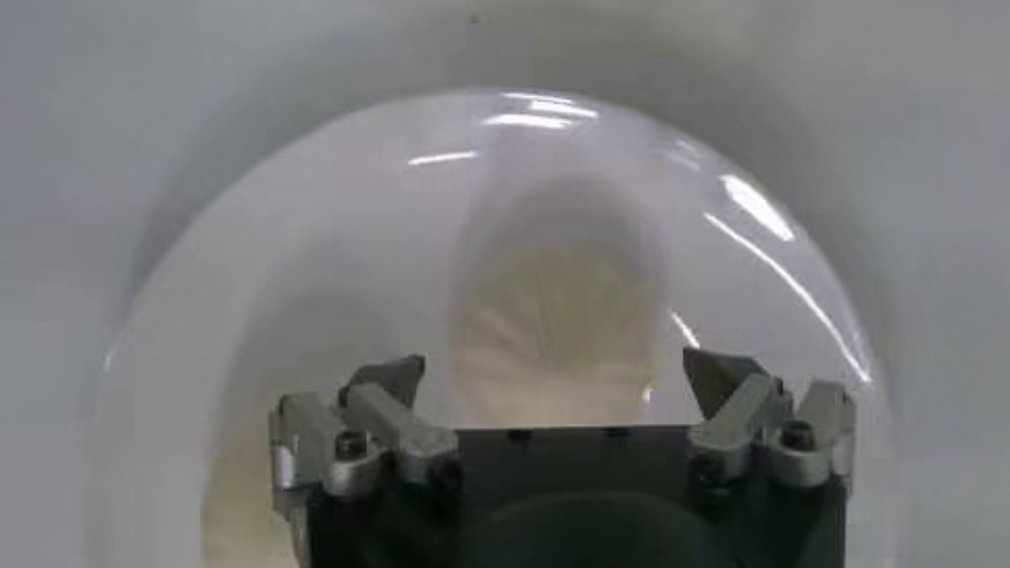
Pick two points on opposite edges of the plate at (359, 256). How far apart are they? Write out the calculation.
Actual size ≈ 29.3 cm
Edge pixels: (116, 340), (864, 338)
Size in the image = √((864 − 116)² + (340 − 338)²) = 748 px
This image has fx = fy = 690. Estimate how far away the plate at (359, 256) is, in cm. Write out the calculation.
Depth = focal length × actual size ÷ size in the image = 690 × 29.3 ÷ 748 = 27.0 cm
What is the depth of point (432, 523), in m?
0.134
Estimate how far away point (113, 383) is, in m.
0.258
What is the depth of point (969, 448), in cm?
30.6
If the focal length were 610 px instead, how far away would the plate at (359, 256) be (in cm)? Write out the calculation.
Depth = focal length × actual size ÷ size in the image = 610 × 29.3 ÷ 748 = 23.9 cm
